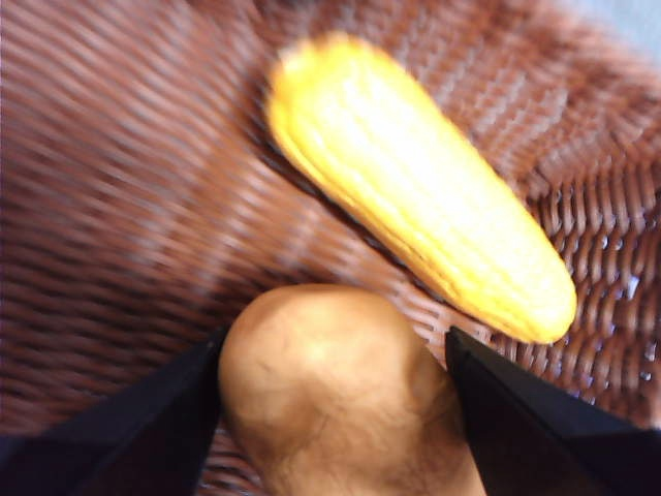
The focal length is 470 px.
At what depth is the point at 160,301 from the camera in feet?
0.53

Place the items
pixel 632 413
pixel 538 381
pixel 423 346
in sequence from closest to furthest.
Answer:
pixel 538 381 < pixel 423 346 < pixel 632 413

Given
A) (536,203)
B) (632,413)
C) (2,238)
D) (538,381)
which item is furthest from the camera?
(536,203)

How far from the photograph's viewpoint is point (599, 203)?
20.2cm

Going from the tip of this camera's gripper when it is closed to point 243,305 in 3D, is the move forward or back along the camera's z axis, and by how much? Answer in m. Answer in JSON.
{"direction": "forward", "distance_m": 0.039}

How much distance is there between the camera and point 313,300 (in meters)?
0.11

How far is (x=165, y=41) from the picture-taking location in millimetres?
159

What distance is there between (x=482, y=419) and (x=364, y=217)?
0.261 feet

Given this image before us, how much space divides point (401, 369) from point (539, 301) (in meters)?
0.09

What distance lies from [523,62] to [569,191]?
0.247ft

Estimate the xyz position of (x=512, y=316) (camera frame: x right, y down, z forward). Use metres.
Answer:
(0.067, 0.026, 0.180)

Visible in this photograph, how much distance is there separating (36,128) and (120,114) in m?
0.03

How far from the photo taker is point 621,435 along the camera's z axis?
0.227 ft

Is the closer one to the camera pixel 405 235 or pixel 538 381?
pixel 538 381

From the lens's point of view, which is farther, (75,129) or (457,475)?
(75,129)

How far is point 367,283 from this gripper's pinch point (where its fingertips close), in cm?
6.1

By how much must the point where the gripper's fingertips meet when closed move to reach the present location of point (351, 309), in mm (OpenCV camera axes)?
(3, -12, -20)

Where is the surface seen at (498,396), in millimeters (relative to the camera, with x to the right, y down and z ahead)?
(33, 31, 99)

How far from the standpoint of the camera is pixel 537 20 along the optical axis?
0.477 feet

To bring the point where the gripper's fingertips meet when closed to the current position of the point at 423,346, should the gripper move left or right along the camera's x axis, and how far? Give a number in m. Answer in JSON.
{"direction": "right", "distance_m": 0.022}

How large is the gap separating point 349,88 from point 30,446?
0.12m

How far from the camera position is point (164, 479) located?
93mm

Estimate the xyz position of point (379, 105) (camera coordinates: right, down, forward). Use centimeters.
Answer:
(1.3, -4.4, 14.5)

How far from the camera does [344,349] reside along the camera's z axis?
0.346 feet

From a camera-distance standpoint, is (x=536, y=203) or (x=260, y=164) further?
(x=536, y=203)

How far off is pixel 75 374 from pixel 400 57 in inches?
6.10

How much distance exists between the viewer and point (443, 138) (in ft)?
0.51
